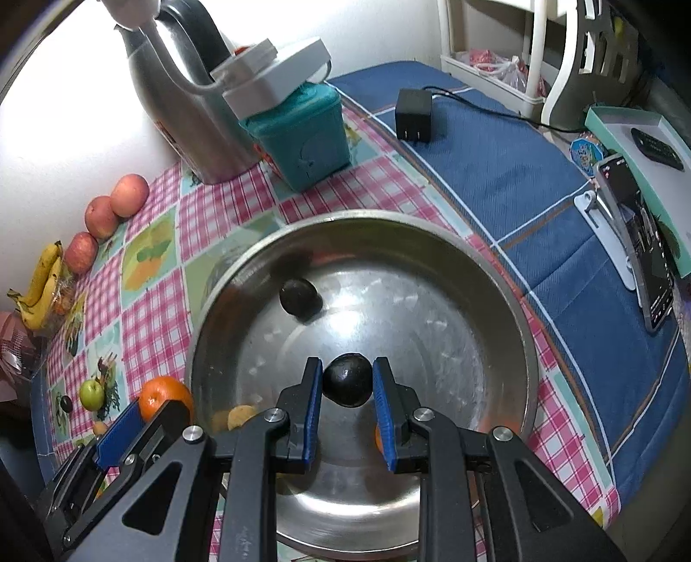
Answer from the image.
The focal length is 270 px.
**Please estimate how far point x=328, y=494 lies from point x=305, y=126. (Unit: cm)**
27.5 cm

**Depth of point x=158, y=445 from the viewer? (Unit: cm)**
8.4 cm

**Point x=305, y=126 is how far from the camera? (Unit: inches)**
7.0 in

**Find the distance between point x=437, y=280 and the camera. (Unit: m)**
0.175 m

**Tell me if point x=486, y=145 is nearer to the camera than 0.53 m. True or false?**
True

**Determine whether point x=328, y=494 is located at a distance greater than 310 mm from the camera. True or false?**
False

